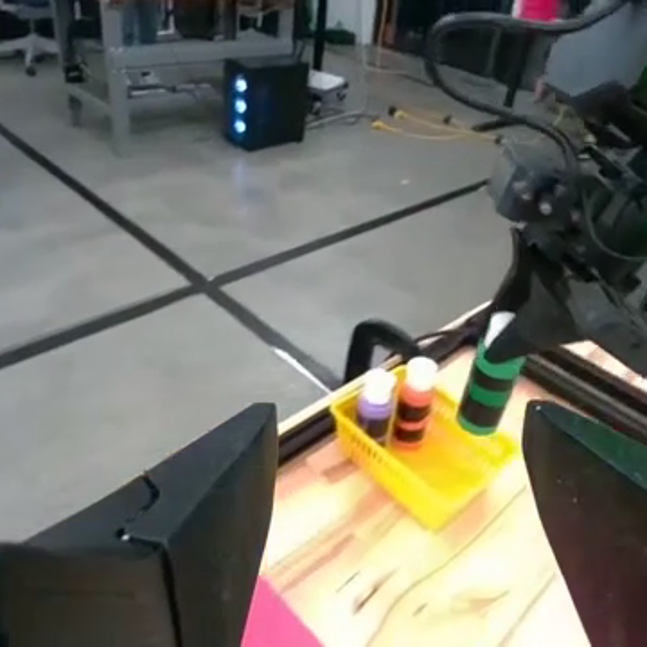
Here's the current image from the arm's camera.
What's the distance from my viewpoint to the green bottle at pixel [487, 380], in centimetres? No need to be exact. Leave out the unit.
42
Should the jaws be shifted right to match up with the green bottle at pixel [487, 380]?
Yes.
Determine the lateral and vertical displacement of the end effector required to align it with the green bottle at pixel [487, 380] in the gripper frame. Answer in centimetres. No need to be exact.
8 right / 12 down
